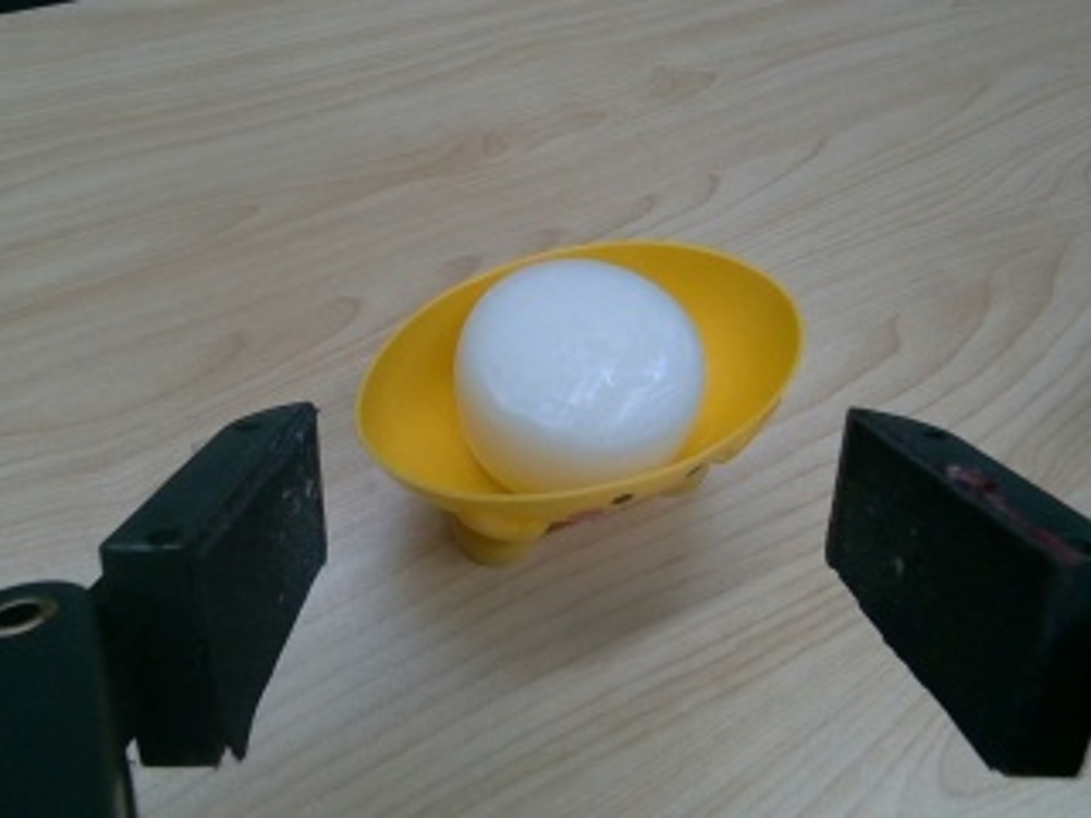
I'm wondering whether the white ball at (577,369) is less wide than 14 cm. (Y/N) Y
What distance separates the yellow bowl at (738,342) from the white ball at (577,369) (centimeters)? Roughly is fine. approximately 6 cm
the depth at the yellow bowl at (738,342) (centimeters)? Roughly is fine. approximately 22 cm
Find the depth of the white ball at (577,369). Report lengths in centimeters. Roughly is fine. approximately 18 cm
